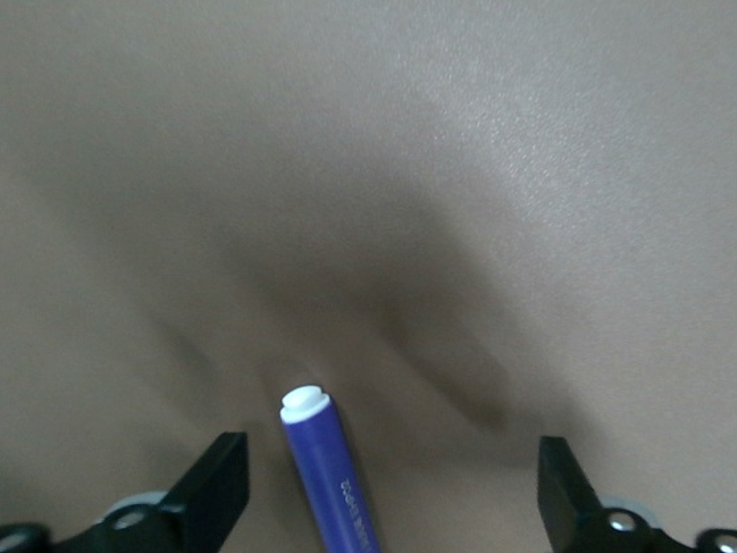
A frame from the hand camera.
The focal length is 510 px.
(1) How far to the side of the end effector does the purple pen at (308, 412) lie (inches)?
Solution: 1 in left.
